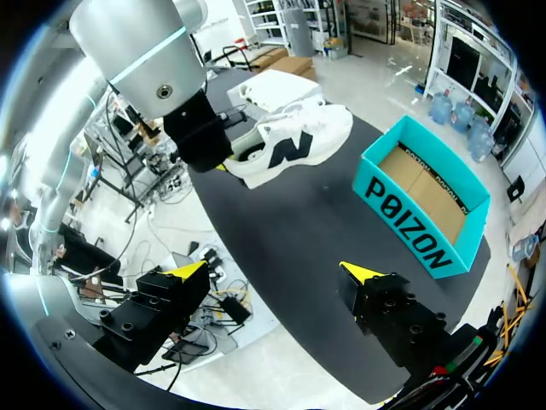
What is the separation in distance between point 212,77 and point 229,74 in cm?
19.2

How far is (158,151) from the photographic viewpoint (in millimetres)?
2064

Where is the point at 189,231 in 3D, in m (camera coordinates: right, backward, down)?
(-0.772, -1.507, 0.278)

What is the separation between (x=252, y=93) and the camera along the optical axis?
740 millimetres

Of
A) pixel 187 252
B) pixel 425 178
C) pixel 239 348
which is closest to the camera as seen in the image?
pixel 425 178

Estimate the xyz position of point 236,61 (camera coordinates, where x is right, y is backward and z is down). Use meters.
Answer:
(-0.549, -2.014, -2.025)

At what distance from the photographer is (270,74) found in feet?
2.59

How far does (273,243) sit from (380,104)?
2236 mm

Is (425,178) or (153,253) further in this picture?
(153,253)

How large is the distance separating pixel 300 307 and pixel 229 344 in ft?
2.66

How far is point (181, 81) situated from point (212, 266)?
1224 mm

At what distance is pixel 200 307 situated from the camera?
997 mm

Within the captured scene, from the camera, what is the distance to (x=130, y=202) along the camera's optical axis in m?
1.92

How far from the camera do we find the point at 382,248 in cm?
42.4

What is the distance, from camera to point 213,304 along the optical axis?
1036 mm

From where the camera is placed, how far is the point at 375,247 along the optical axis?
431 mm

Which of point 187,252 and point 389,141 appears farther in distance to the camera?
point 187,252

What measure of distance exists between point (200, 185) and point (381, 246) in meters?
0.66

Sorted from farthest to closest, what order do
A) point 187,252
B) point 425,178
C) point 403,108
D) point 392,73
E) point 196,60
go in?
1. point 392,73
2. point 403,108
3. point 187,252
4. point 425,178
5. point 196,60

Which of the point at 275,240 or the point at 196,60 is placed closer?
the point at 196,60

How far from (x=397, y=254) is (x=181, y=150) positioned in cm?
55.2

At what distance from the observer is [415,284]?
13.83 inches

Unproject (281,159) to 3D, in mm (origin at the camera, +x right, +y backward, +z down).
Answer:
(13, -351, -83)
